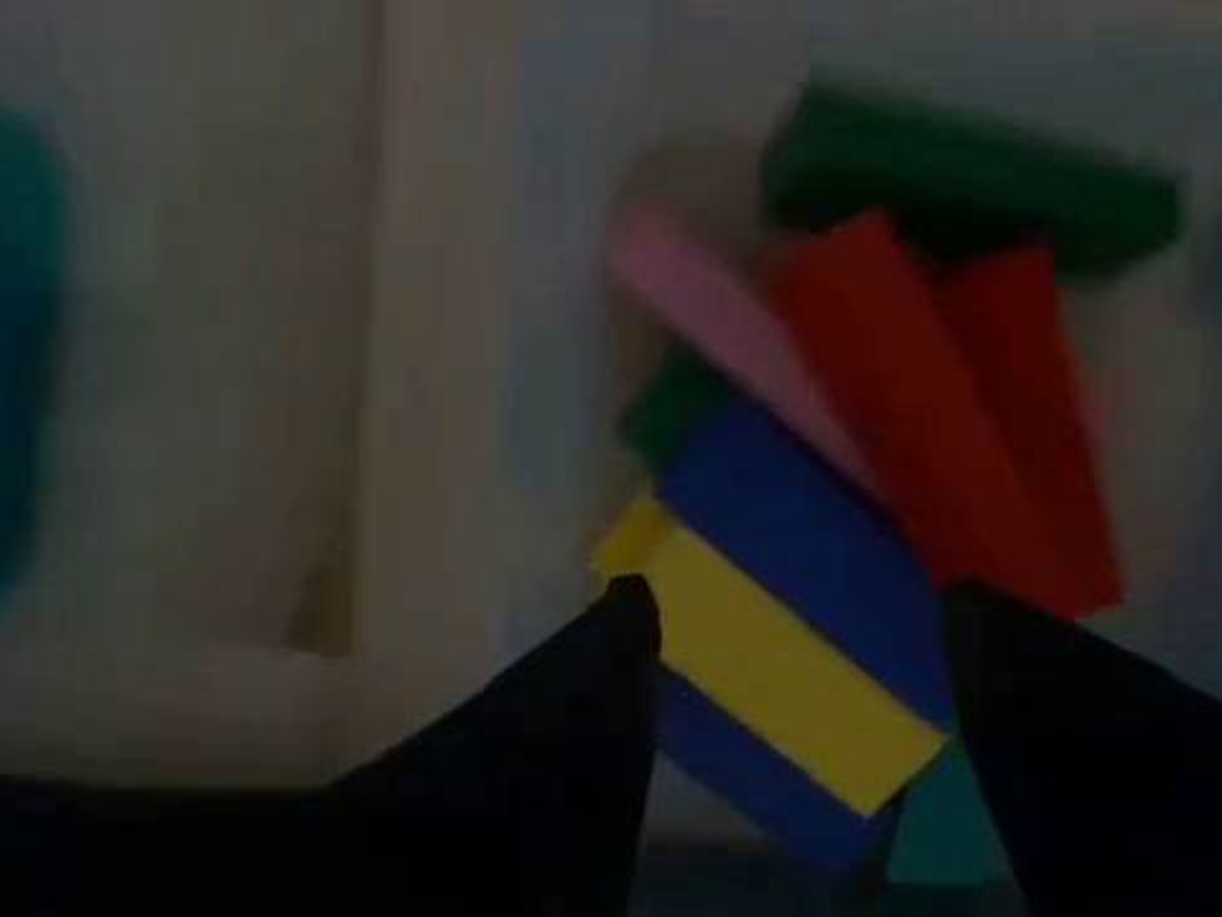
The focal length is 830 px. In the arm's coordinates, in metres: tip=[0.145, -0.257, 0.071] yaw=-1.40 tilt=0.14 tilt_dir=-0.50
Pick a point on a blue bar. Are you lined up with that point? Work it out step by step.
Blue bar: at (805, 520)
Going straight down, the gripper lands at: (768, 511)
Error right in the picture ≈ 0.007 m
Error up in the picture ≈ -0.002 m
Picture right, in the arm's axes = (cos(yaw), sin(yaw)) = (cos(-1.40), sin(-1.40)) = (0.170, -0.985)
Picture up, in the arm's axes = (-sin(yaw), cos(yaw)) = (0.985, 0.170)
Move = error right × picture right + error up × picture up = 0.007 × (0.170, -0.985) + (-0.002) × (0.985, 0.170) = (-0.001, -0.007) m
Target = tip + move = (0.145, -0.257) + (-0.001, -0.007) = (0.144, -0.264) m
Distance to move = √((-0.001)² + (-0.007)²) = 0.007 m
Lined up (within 0.02 m)? 0.007 < 0.02, so yes
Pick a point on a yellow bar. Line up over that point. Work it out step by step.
Yellow bar: at (767, 666)
Going straight down, the gripper lands at: (768, 511)
Error right in the picture ≈ 0.000 m
Error up in the picture ≈ -0.033 m
Picture right, in the arm's axes = (cos(yaw), sin(yaw)) = (cos(-1.40), sin(-1.40)) = (0.170, -0.985)
Picture up, in the arm's axes = (-sin(yaw), cos(yaw)) = (0.985, 0.170)
Move = error right × picture right + error up × picture up = 0.000 × (0.170, -0.985) + (-0.033) × (0.985, 0.170) = (-0.033, -0.006) m
Target = tip + move = (0.145, -0.257) + (-0.033, -0.006) = (0.112, -0.263) m
Distance to move = √((-0.033)² + (-0.006)²) = 0.034 m
Lined up already (within 0.02 m)? 0.034 ≥ 0.02, so no
